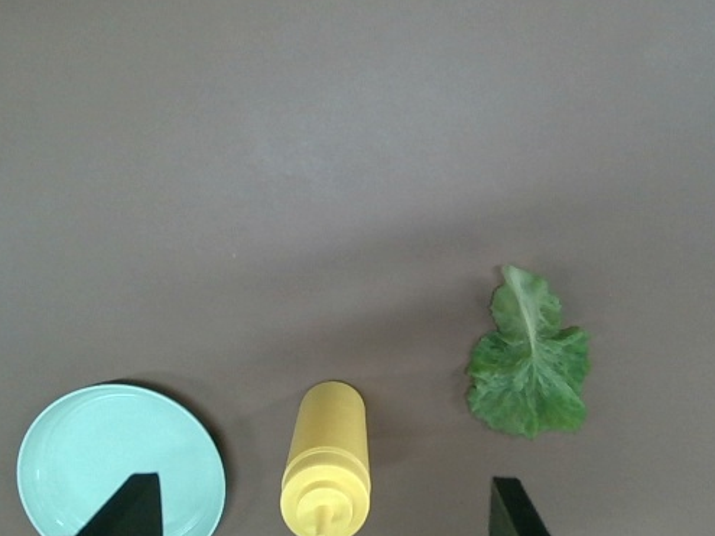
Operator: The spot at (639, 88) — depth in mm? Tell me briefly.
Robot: That's 492 mm.
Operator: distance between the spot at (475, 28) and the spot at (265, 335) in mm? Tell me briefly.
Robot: Straight line: 335 mm.
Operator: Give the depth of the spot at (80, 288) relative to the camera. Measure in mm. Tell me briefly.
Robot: It's roughly 528 mm from the lens.
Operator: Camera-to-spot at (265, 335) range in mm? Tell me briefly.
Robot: The depth is 531 mm.
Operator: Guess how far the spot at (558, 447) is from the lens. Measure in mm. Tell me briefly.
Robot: I'd estimate 543 mm.
